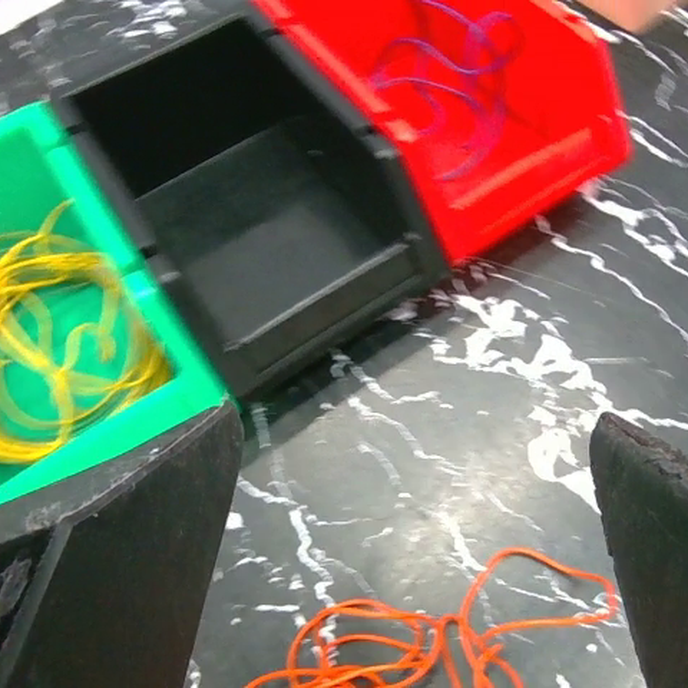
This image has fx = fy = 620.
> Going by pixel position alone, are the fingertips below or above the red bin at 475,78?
below
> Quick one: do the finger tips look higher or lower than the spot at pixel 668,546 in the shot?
higher
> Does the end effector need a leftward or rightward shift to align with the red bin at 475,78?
right
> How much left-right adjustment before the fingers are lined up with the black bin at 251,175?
left by 10cm
